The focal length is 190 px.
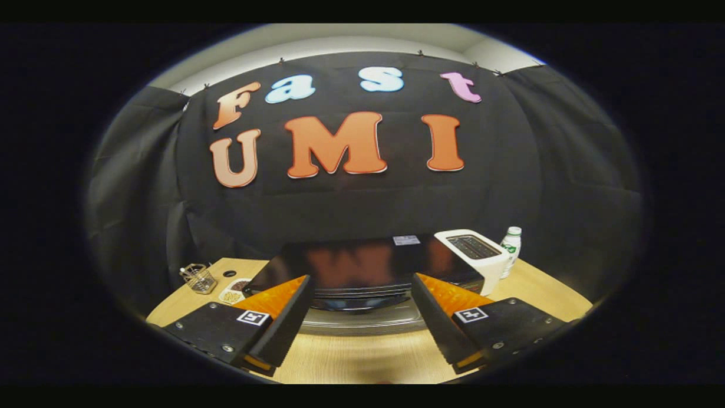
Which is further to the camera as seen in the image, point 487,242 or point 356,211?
point 356,211

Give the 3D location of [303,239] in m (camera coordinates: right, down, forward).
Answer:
(-0.257, 0.178, 0.805)

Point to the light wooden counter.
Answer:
(357, 357)

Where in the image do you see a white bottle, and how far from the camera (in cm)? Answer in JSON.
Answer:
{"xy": [511, 246], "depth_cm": 35.9}

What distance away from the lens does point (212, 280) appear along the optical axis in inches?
17.97

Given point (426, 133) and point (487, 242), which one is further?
point (426, 133)

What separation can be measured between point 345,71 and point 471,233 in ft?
2.903

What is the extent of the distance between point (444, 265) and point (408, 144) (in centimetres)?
60.2

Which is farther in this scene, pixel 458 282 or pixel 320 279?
pixel 320 279

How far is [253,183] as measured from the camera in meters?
0.764

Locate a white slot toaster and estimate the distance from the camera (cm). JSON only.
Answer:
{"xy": [478, 257], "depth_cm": 31.8}

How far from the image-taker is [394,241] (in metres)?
0.395

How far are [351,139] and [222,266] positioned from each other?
2.621 ft

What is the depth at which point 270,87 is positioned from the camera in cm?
67.5

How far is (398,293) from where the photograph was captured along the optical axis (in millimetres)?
210

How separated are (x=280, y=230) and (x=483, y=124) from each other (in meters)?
1.086

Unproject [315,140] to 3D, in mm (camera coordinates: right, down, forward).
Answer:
(-191, -298, 726)

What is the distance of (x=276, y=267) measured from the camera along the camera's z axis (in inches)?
11.60

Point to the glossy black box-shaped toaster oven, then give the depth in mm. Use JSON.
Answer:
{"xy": [363, 266], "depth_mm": 290}

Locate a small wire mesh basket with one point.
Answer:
(198, 278)

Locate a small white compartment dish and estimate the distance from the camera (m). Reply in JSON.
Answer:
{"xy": [234, 291], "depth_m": 0.416}

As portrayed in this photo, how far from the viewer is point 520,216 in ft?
2.447

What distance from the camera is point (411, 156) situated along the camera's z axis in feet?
2.403
